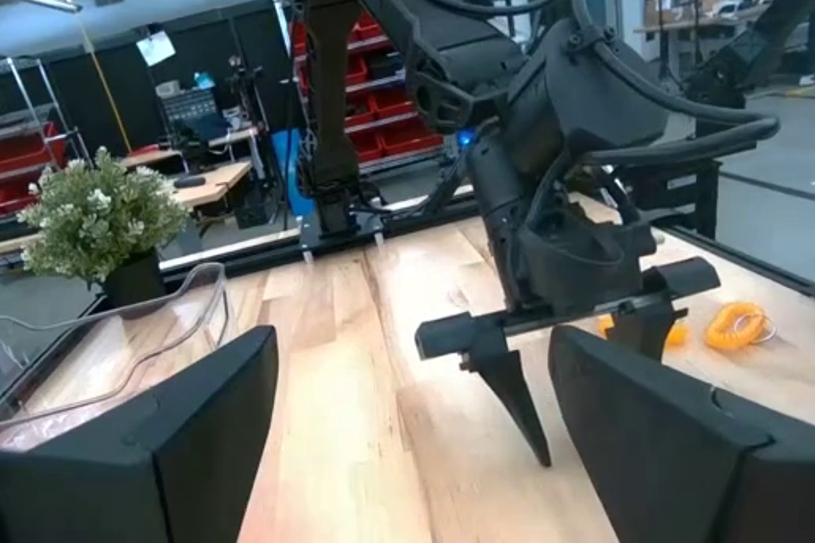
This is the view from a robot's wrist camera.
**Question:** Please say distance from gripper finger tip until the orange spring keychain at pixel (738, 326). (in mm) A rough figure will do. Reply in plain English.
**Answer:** It's 383 mm.

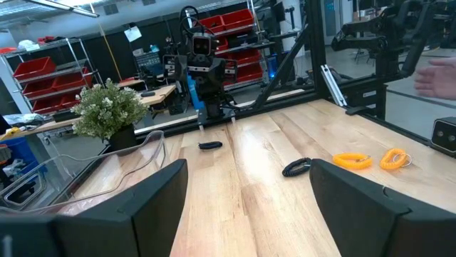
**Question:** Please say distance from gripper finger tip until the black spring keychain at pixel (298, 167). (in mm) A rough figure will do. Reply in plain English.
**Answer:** It's 344 mm.

